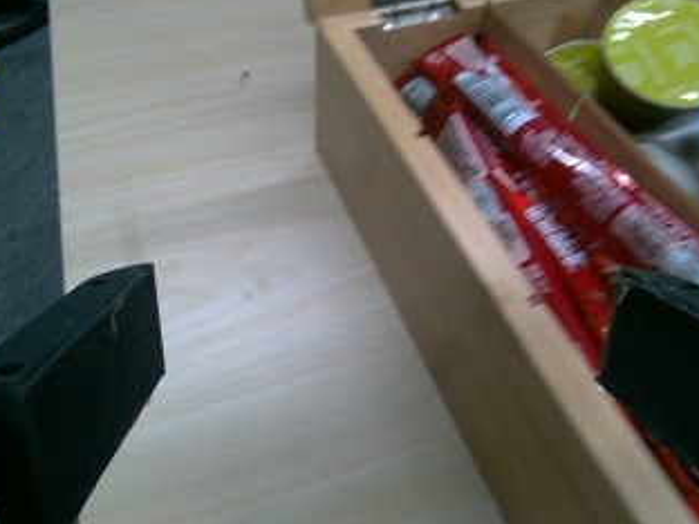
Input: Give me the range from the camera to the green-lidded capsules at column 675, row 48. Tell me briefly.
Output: It's 7.6 in away.
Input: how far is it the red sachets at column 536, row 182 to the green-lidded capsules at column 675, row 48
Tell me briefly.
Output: I'd say 3.7 in.
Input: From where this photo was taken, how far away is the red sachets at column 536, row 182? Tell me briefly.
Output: Around 6.4 in.
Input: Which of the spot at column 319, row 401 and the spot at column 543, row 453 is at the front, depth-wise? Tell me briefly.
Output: The spot at column 543, row 453 is nearer the lens.
